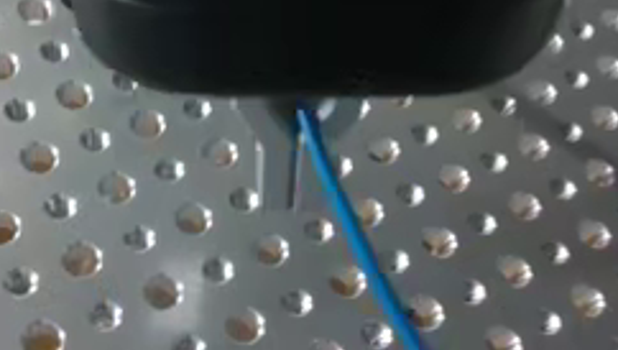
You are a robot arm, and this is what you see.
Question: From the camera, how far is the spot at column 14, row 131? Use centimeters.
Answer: 18.4 centimeters

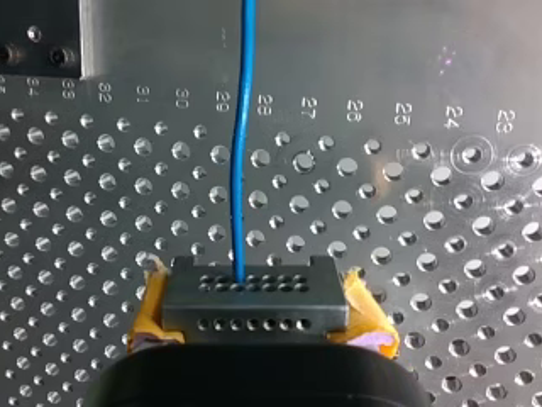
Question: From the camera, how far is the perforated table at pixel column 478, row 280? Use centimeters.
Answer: 23.3 centimeters

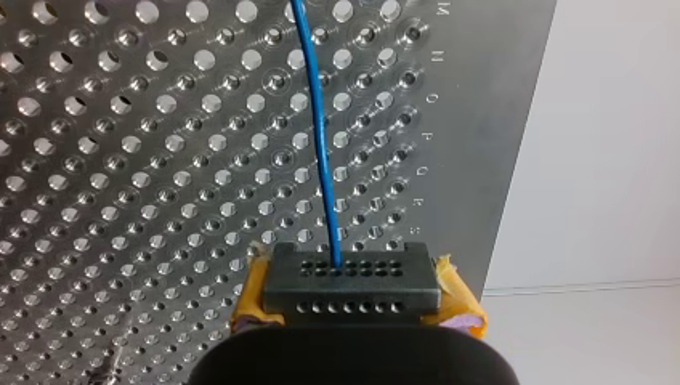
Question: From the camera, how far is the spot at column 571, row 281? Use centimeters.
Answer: 126.7 centimeters

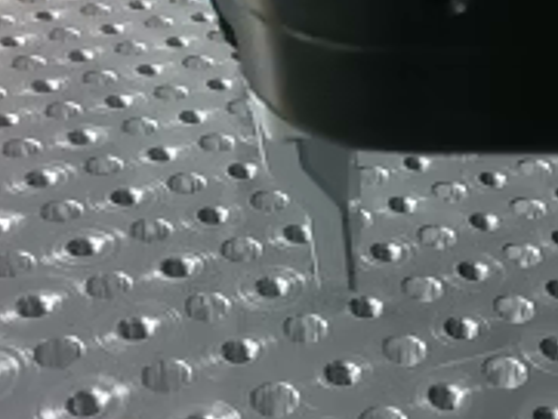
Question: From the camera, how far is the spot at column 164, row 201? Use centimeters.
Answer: 22.1 centimeters

